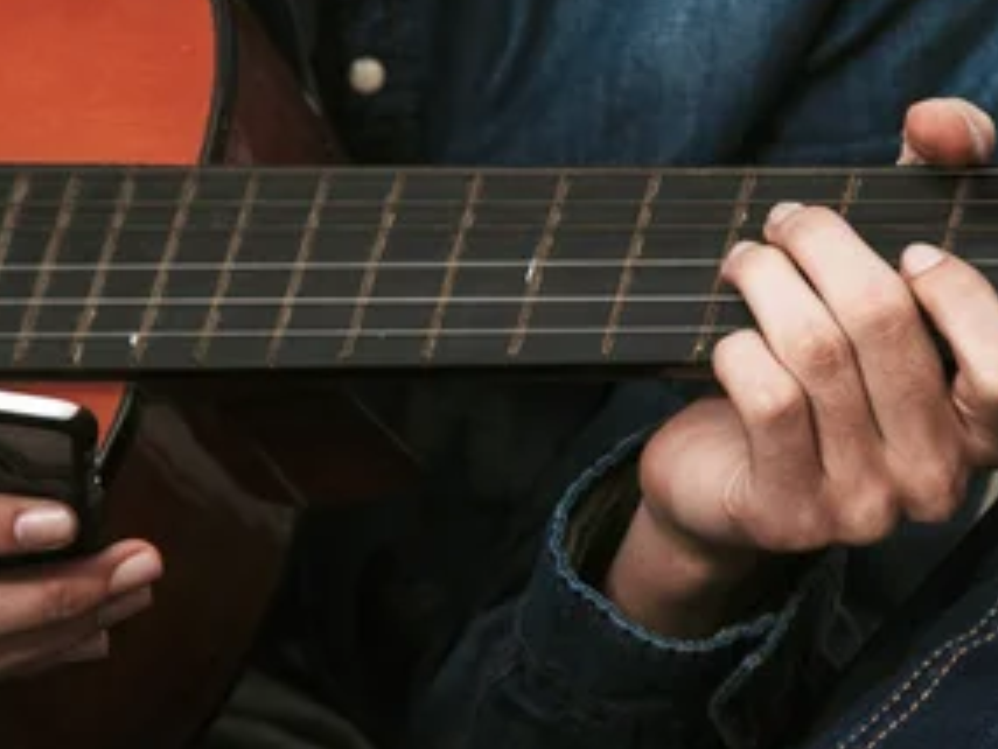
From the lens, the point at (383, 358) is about 4 ft away.
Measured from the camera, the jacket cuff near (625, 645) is 4 ft away.
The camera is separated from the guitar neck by 4 ft.
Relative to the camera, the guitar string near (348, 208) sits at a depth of 4 ft.
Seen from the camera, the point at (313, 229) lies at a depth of 4 ft.
